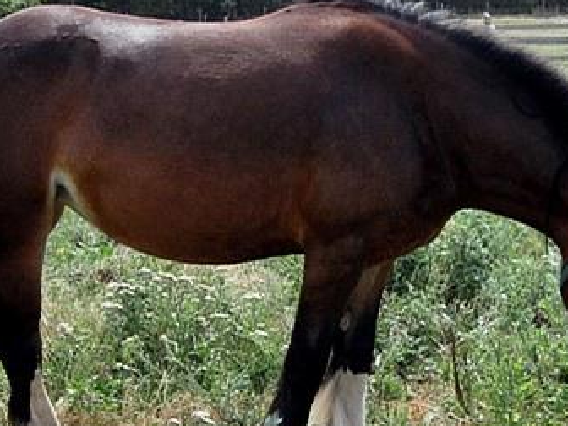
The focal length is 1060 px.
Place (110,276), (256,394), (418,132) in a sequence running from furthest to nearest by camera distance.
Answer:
1. (110,276)
2. (256,394)
3. (418,132)

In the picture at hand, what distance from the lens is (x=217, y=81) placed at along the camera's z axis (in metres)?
3.82

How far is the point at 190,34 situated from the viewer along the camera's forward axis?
3.99 meters

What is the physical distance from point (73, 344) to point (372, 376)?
4.53 feet

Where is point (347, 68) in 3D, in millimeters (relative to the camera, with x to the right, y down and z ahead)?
(228, -520, 3806)

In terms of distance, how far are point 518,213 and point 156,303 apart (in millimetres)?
1871

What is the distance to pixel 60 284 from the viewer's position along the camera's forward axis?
19.0 ft

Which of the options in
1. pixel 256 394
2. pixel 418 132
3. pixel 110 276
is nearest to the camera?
pixel 418 132

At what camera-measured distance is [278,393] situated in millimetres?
3860

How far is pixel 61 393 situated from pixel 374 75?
199 cm

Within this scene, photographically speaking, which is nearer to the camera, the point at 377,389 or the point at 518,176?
the point at 518,176

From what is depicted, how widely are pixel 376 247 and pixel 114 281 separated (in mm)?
2403

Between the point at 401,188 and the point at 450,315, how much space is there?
6.05 ft

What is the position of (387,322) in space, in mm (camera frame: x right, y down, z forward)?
(519, 544, 5279)

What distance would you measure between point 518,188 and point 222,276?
226 centimetres

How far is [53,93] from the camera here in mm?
3877

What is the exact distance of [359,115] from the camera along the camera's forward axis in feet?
12.2

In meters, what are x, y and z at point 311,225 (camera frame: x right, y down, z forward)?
(0.10, 0.05, 3.77)

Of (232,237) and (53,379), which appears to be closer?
(232,237)

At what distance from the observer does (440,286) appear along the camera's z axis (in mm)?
5713

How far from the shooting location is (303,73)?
12.4 ft

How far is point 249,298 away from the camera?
5.50 metres
